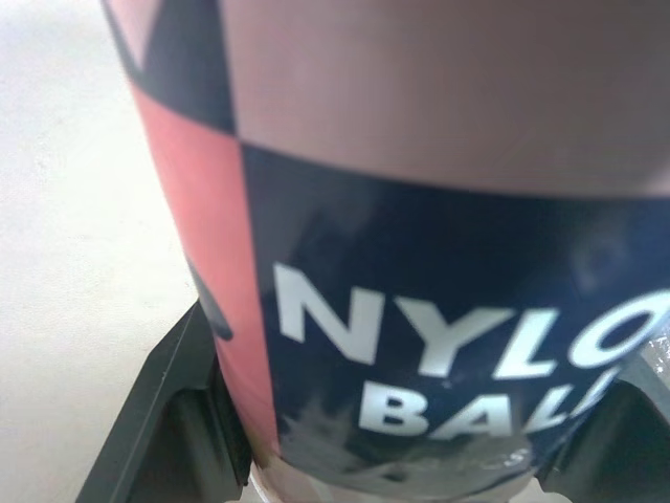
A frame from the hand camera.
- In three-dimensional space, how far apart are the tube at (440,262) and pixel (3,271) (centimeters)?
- 12.3 cm
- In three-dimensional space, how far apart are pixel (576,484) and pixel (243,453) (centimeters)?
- 5.6 cm
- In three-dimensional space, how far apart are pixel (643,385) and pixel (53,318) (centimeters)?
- 13.1 cm
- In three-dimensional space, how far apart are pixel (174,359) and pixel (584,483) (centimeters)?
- 6.9 cm
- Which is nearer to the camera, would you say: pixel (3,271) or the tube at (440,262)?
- The tube at (440,262)
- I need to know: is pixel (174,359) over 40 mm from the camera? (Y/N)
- Y
